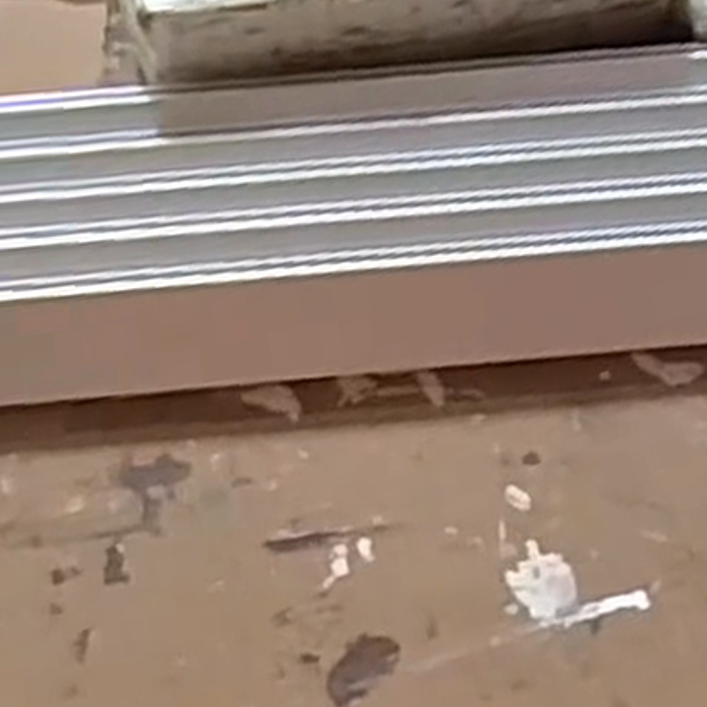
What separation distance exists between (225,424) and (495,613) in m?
0.133

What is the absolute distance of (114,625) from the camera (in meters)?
0.548

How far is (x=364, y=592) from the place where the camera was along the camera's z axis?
55.0 cm

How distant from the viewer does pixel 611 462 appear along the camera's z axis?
0.562 metres

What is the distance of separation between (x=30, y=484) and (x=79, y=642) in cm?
6.6

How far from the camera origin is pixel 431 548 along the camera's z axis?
0.555 metres

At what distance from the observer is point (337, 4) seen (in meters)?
0.531

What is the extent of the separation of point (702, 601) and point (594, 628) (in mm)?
45

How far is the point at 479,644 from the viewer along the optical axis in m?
0.544

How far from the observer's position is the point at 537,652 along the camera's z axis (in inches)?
21.40

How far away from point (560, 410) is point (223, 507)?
14.5 centimetres

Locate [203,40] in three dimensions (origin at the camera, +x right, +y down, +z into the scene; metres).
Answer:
(-0.060, -0.125, 0.539)

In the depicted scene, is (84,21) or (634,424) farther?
(84,21)

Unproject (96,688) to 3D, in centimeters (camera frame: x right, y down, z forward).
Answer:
(-10.0, 13.0, 54.1)

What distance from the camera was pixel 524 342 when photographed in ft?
2.128

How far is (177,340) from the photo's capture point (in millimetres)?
626

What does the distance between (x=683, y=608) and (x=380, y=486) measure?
12.9 centimetres

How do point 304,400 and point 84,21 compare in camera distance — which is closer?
point 304,400

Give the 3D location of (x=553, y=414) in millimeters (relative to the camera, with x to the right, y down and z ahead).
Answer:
(83, 25, 571)

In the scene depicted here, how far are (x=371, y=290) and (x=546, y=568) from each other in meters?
0.161
